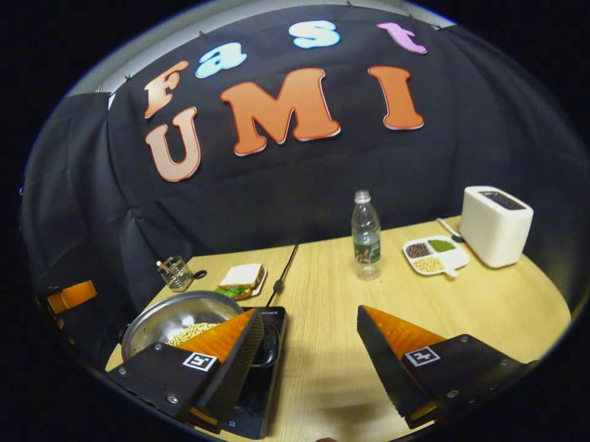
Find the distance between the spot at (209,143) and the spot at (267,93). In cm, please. The distance is about 28.4 cm.
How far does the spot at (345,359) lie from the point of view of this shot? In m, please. It's roughly 0.238 m from the lens.
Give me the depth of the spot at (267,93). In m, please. That's 0.517 m.
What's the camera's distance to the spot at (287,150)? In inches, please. About 23.5 in from the camera.
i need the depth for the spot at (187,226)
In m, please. Looks like 0.775 m.
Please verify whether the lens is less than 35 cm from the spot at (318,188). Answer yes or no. no
